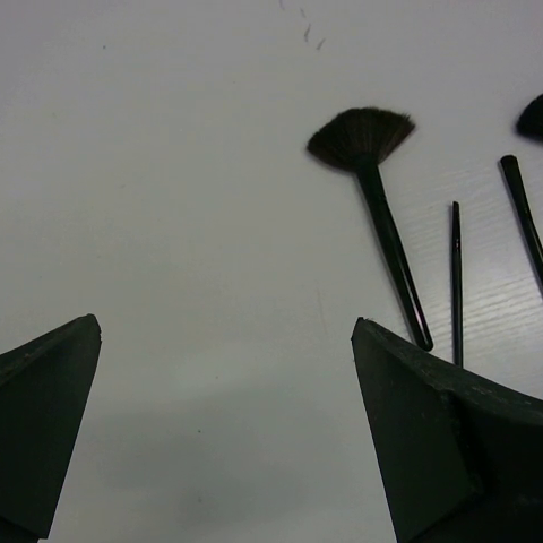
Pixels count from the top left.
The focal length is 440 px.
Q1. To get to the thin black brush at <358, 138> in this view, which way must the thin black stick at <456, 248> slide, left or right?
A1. left

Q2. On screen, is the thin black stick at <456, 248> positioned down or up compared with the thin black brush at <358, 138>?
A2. down

